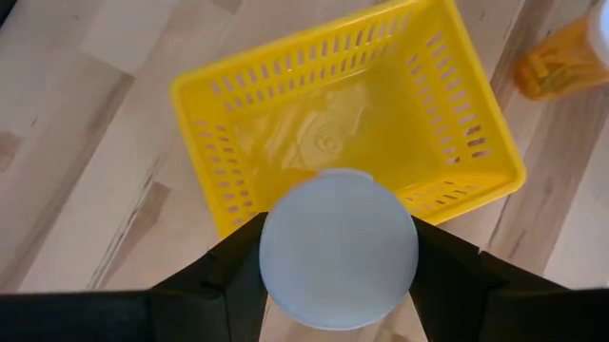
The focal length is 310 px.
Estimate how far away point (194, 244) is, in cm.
20.0
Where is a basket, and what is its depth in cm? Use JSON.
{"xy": [360, 95], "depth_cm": 21.0}
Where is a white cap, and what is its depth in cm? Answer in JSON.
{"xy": [339, 242], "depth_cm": 8.4}
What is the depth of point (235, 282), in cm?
6.5
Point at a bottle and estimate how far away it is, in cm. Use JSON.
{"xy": [563, 67], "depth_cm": 18.3}
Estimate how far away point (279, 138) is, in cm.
20.5
